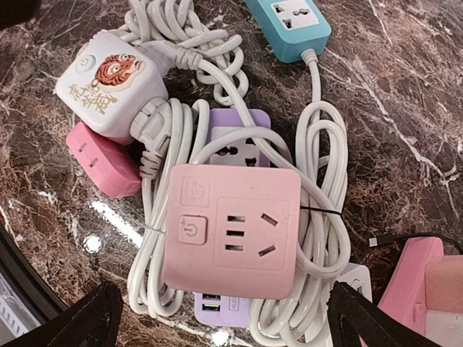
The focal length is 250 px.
[request] Knock the light blue plug seen at (294, 27) into the pink block seen at (402, 301): which way does the pink block seen at (402, 301) go on camera, right or left? Format: JSON
[reply] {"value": "right"}
[request] To get the pink block seen at (402, 301) farther from the gripper, should someone slide it right or left in the camera image? Format: JSON
[reply] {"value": "right"}
[request] Which side of the light blue plug seen at (294, 27) do I put my fingers on to slide it closer to the gripper, right or left, in the camera view? Format: JSON
[reply] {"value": "right"}
